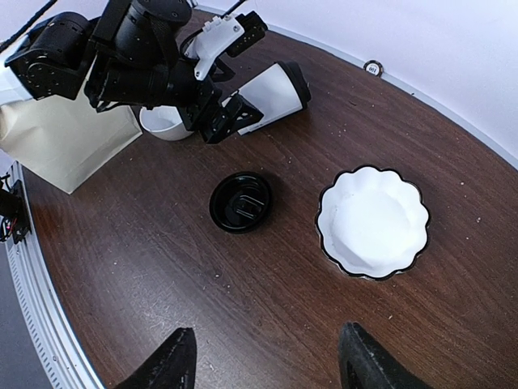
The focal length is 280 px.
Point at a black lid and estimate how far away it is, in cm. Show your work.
Location: (241, 198)
Opposite edges: (218, 226), (264, 180)
Apparent size = sqrt((264 - 218)^2 + (226 - 180)^2) = 65 px
Actual size: about 8.6 cm
Distance = focal length * actual size / apparent size = 280 * 8.6 / 65 = 37.0 cm
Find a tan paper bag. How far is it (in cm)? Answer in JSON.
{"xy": [57, 135], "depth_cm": 37.2}
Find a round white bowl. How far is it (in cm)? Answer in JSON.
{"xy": [163, 121], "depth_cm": 45.7}
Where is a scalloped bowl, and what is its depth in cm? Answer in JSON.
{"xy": [373, 216], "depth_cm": 33.4}
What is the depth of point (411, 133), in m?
0.380
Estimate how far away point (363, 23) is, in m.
0.405
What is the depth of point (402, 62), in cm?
41.1
